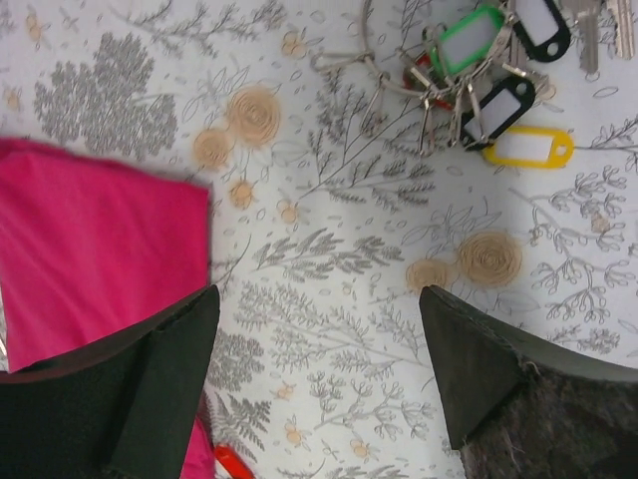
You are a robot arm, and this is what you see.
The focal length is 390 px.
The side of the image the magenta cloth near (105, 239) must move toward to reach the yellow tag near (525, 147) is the right.
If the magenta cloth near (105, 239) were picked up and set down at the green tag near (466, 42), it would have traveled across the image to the right.
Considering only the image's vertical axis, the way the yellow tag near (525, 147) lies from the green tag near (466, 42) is down.
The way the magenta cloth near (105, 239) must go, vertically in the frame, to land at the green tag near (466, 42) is up.
